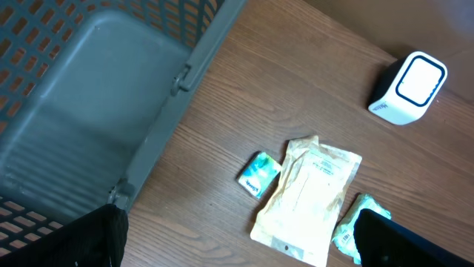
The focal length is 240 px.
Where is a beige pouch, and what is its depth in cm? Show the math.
Position in the image: (297, 218)
Edge pixels: (278, 186), (339, 210)
Span in pixels = sqrt((339 - 278)**2 + (210 - 186)**2) = 66 px
True span ~ 12.5 cm
Distance from the camera = focal length * true span / span in pixels = 240 * 12.5 / 66 = 45.5 cm
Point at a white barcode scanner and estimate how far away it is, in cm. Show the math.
Position in the image: (413, 77)
Edge pixels: (383, 73), (430, 102)
Span in pixels = sqrt((430 - 383)**2 + (102 - 73)**2) = 55 px
True span ~ 10.5 cm
Distance from the camera = focal length * true span / span in pixels = 240 * 10.5 / 55 = 45.8 cm
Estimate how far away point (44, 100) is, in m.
0.40
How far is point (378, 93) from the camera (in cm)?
49.6
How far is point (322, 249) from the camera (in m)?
0.45
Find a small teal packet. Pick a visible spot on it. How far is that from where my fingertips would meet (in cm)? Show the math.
Where the fingertips would meet: at (235, 219), depth ~ 9.5 cm
Small teal packet: at (262, 170), depth ~ 44.0 cm
Ahead = object depth - fingertip depth = 44.0 - 9.5 = 34.5 cm
Right of the fingertips ~ 4.6 cm
Down from the fingertips ~ 3.2 cm
Distance = sqrt(ahead**2 + right**2 + down**2) = sqrt(34.5**2 + 4.6**2 + 3.2**2) = 35.0 cm
